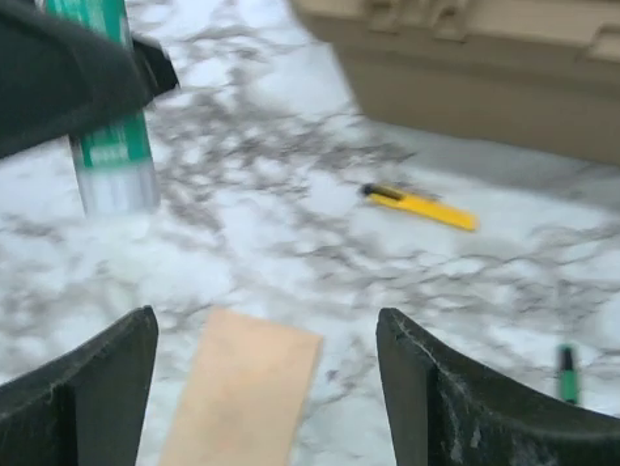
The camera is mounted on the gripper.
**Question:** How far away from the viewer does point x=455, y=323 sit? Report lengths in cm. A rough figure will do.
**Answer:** 41 centimetres

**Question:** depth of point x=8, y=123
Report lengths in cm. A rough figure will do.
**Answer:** 11 centimetres

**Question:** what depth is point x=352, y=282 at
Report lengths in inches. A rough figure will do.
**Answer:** 18 inches

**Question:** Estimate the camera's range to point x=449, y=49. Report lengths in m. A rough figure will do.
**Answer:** 0.31 metres

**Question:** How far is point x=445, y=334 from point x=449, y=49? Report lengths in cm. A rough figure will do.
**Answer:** 22 centimetres

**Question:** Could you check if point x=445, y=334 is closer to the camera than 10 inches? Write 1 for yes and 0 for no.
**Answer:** 0

